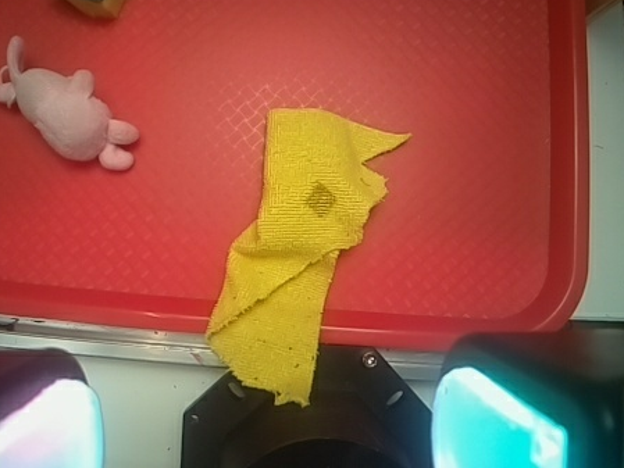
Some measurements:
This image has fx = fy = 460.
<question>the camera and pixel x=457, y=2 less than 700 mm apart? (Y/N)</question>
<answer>Y</answer>
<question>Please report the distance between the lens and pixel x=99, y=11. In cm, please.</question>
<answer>26.6 cm</answer>
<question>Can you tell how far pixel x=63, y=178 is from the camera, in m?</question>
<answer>0.271 m</answer>
